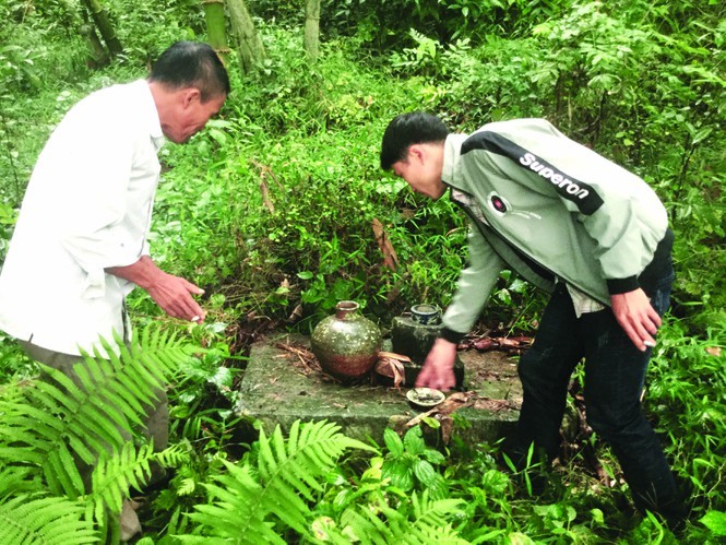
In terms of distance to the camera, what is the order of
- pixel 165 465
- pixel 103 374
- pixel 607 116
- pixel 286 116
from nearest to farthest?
pixel 103 374 → pixel 165 465 → pixel 607 116 → pixel 286 116

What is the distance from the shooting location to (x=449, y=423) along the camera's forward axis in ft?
10.1

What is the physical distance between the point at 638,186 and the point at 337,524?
1.85 m

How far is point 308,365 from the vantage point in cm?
365

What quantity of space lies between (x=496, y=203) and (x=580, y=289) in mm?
481

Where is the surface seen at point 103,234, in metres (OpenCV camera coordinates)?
(-0.96, -0.14, 2.13)

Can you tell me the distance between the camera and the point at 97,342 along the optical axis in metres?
2.29

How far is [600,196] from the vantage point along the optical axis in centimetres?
206

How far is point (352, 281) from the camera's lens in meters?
4.08

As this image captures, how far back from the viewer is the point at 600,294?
7.48ft

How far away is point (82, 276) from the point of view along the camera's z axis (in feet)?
7.20

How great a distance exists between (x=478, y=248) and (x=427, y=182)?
43cm

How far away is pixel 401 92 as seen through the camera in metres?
6.05

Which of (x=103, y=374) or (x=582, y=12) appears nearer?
(x=103, y=374)

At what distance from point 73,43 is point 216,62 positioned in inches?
298

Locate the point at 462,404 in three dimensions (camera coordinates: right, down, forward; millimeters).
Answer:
(556, 739, 3225)

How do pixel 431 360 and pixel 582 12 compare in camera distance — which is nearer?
pixel 431 360

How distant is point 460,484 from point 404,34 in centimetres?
617

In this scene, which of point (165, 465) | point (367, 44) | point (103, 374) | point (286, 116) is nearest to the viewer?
point (103, 374)

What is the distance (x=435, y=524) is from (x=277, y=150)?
3.60 meters

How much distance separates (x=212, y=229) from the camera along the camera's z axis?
461 cm

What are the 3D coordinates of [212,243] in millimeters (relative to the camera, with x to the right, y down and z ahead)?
(-1133, -222, 4336)
